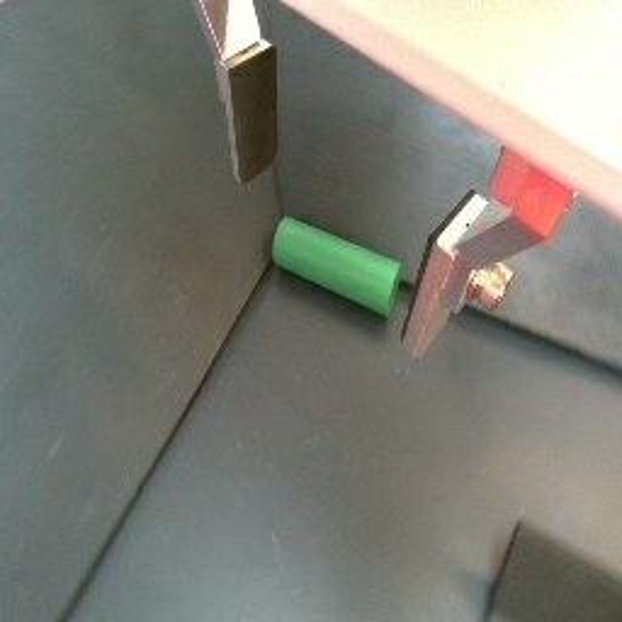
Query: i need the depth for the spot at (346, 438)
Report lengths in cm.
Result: About 25.5 cm.
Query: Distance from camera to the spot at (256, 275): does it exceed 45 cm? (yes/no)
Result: No.
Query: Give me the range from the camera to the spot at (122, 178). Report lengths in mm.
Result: About 252 mm.
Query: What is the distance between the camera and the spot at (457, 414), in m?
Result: About 0.258 m.
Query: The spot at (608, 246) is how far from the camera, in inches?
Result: About 10.0 in.
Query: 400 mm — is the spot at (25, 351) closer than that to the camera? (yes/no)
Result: Yes.
